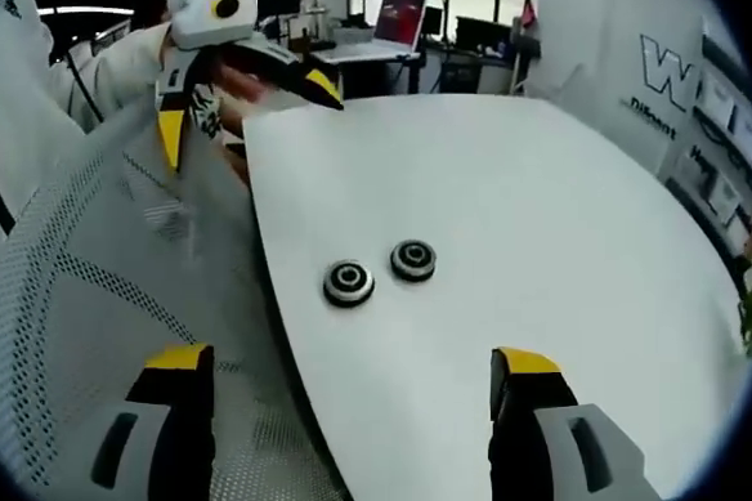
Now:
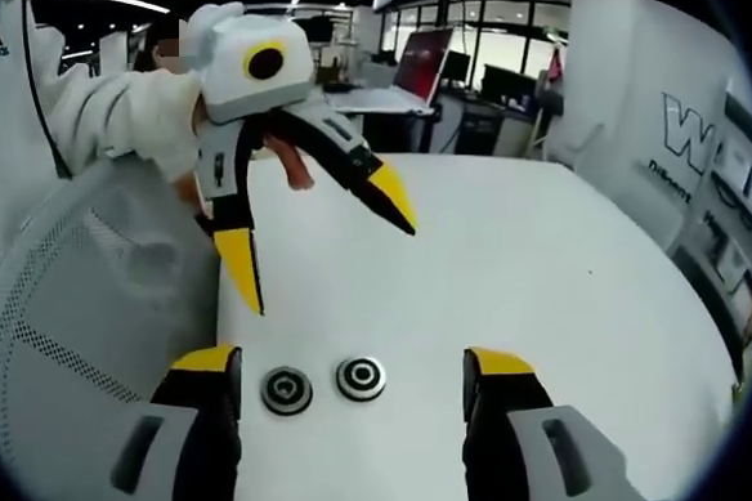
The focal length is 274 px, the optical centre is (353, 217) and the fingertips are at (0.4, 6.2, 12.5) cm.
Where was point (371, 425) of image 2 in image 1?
[427, 308]
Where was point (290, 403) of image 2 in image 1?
[355, 291]
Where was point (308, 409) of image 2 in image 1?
[370, 297]
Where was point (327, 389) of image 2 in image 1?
[384, 274]
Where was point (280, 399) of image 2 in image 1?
[345, 288]
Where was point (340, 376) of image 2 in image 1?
[395, 258]
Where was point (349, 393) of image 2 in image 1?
[405, 272]
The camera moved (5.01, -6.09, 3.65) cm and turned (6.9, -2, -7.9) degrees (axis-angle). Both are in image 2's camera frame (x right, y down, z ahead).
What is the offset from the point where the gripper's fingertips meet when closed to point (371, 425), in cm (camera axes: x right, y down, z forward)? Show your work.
Same point in image 1: (427, 308)
Lens distortion: too large to triangulate
Estimated depth ≈ 18.1 cm
Right of the camera ≈ 1.5 cm
Down from the camera ≈ 17.5 cm
From the fingertips = (right, down, depth) − fingertips = (1.5, 17.5, 18.1) − (0.4, 6.2, 12.5) = (1.1, 11.3, 5.6) cm
Is that point where the fingertips would close? no
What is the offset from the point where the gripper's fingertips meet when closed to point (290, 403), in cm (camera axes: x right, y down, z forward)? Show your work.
Same point in image 1: (355, 291)
Lens distortion: too large to triangulate
Estimated depth ≈ 17.6 cm
Right of the camera ≈ -5.0 cm
Down from the camera ≈ 14.7 cm
From the fingertips = (right, down, depth) − fingertips = (-5.0, 14.7, 17.6) − (0.4, 6.2, 12.5) = (-5.4, 8.5, 5.1) cm
Is that point where the fingertips would close? no
